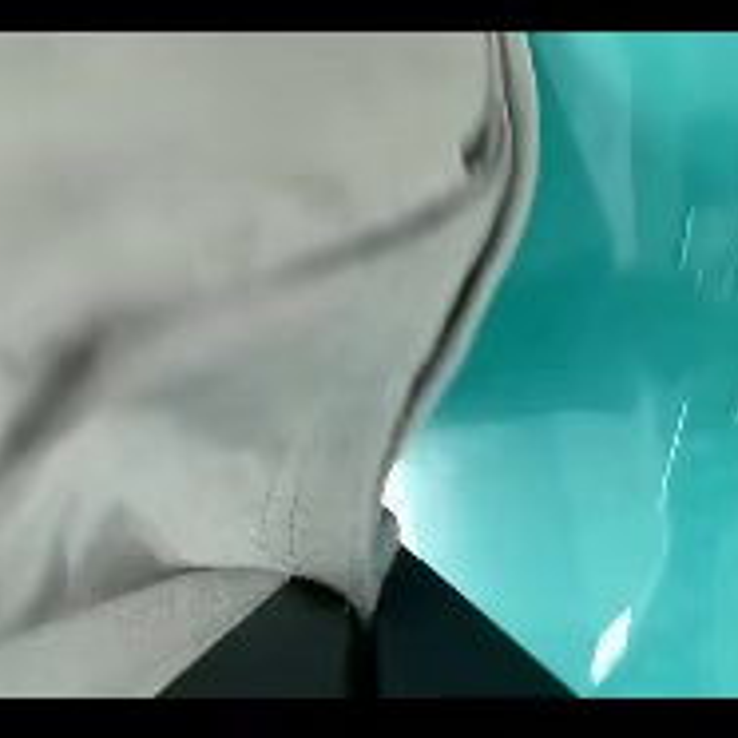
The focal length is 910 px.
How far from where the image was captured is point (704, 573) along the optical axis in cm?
30.2

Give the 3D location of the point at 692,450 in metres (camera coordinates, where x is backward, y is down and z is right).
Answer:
(-0.296, 0.026, 0.103)

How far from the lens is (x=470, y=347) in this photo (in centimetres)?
30.6

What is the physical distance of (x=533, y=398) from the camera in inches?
12.02

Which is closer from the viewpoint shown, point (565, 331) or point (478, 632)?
point (478, 632)

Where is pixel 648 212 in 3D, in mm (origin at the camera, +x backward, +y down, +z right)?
(-285, -48, 85)

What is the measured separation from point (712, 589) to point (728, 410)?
0.060 metres

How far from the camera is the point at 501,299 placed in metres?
0.301

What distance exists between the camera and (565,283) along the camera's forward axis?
0.295 m

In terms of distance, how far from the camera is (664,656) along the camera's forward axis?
310mm

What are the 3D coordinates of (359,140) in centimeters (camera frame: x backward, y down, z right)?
(-27.8, -6.9, -0.3)

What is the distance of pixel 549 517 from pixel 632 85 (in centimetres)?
14.0

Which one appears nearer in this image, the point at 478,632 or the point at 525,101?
the point at 478,632

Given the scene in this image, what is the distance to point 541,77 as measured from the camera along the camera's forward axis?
0.931ft

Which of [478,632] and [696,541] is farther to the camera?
[696,541]

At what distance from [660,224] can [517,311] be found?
0.164 ft

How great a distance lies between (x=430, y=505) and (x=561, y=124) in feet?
0.438

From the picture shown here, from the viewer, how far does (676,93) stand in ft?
0.910

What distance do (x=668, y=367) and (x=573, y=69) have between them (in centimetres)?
9.6

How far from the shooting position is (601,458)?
0.304m

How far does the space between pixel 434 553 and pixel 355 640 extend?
20.9cm
